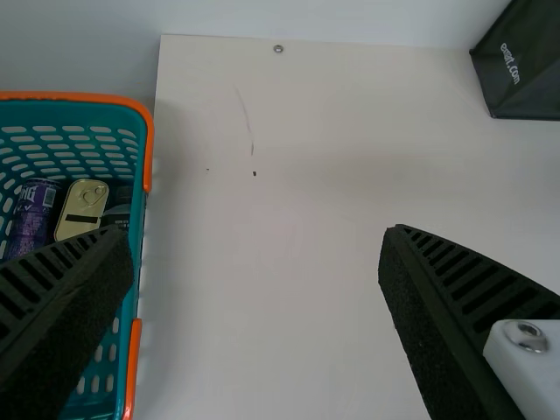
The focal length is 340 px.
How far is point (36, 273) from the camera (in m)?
0.086
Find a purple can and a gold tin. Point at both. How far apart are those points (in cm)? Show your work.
Purple can: pixel (32, 218), depth ~ 46.1 cm
Gold tin: pixel (83, 211), depth ~ 48.1 cm
Offset across the image ~ 6.0 cm
Depth offset = 48.1 - 46.1 = 2.0 cm
Straight-line distance = sqrt(offset across the image**2 + depth offset**2) = sqrt(6.0**2 + 2.0**2) = 6.3 cm
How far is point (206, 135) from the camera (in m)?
0.444
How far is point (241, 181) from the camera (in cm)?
42.6
